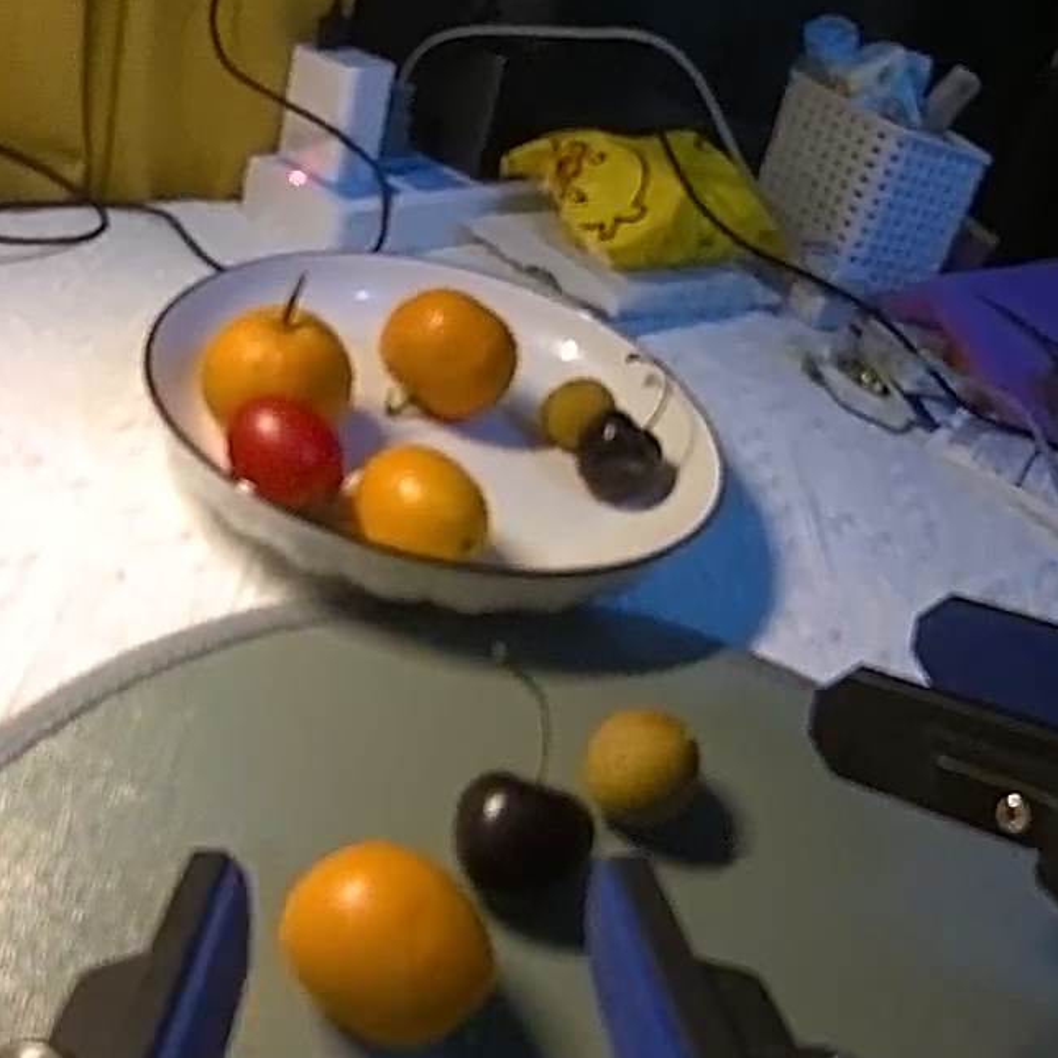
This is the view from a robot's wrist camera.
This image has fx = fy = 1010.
Operator: With image rows numbered from the top starting at zero, is the row number of the small yellow fruit at (385,940) larger than that of the red cherry tomato at (285,450)?
Robot: Yes.
Operator: Would it be correct to say the small yellow fruit at (385,940) sits farther from the lens than the red cherry tomato at (285,450)?
Robot: No.
